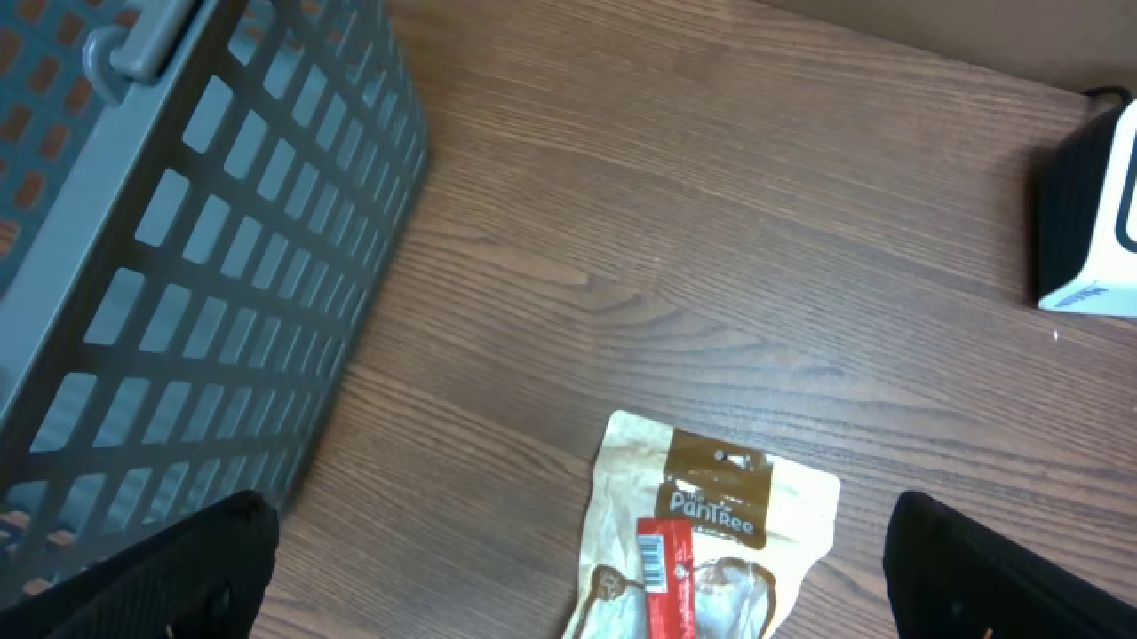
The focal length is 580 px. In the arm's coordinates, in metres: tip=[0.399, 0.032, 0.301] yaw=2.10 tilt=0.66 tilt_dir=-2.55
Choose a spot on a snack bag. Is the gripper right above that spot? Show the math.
Snack bag: pixel (707, 522)
Spot straight below the gripper: (591, 462)
Error right in the image ≈ 0.072 m
Error up in the image ≈ -0.035 m
Image right, in the arm's axes = (cos(yaw), sin(yaw)) = (cos(2.10), sin(2.10)) = (-0.505, 0.863)
Image up, in the arm's axes = (-sin(yaw), cos(yaw)) = (-0.863, -0.505)
Move = error right × image right + error up × image up = 0.072 × (-0.505, 0.863) + (-0.035) × (-0.863, -0.505) = (-0.006, 0.080) m
Target = tip + move = (0.399, 0.032) + (-0.006, 0.080) = (0.393, 0.112) m
Length of the move = √((-0.006)² + 0.080²) = 0.080 m
Lined up (within 0.02 m)? 0.080 ≥ 0.02, so no
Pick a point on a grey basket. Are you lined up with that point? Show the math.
Grey basket: pixel (187, 300)
Spot straight below the gripper: (591, 462)
Error right in the image ≈ -0.150 m
Error up in the image ≈ 0.065 m
Image right, in the arm's axes = (cos(yaw), sin(yaw)) = (cos(2.10), sin(2.10)) = (-0.505, 0.863)
Image up, in the arm's axes = (-sin(yaw), cos(yaw)) = (-0.863, -0.505)
Move = error right × image right + error up × image up = -0.150 × (-0.505, 0.863) + 0.065 × (-0.863, -0.505) = (0.020, -0.162) m
Target = tip + move = (0.399, 0.032) + (0.020, -0.162) = (0.419, -0.130) m
Length of the move = √(0.020² + (-0.162)²) = 0.163 m
Lined up (within 0.02 m)? 0.163 ≥ 0.02, so no
